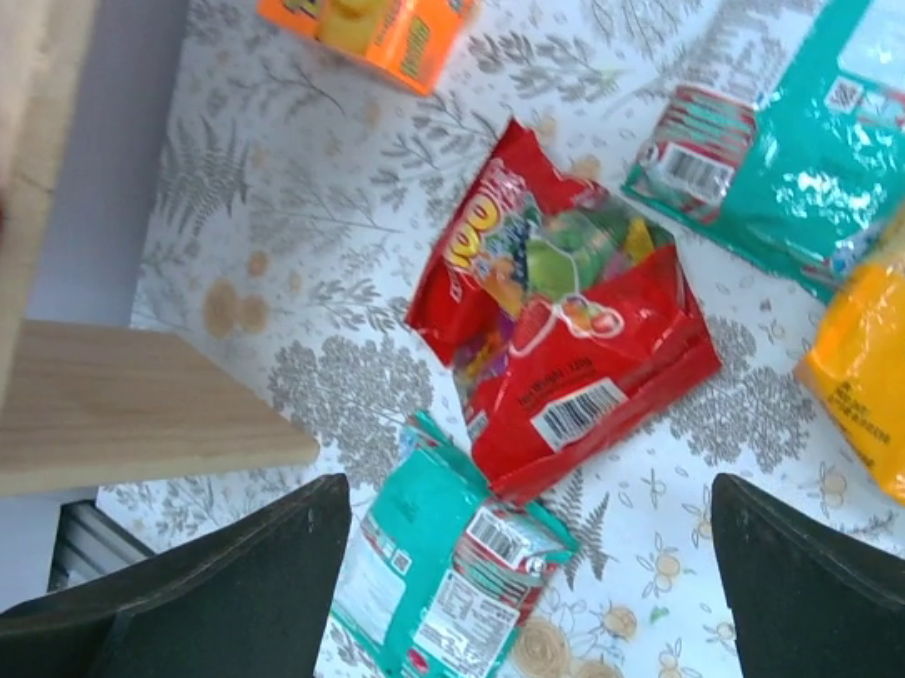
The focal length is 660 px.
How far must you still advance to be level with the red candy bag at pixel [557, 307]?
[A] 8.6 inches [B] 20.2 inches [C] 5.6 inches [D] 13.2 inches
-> [C]
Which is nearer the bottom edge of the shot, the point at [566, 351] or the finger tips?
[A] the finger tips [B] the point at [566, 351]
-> [A]
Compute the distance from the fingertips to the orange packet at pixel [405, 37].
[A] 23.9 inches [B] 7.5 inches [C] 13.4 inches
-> [C]
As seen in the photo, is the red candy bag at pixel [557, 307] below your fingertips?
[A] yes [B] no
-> [B]
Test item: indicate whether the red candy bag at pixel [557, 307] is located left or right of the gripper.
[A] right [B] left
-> [A]
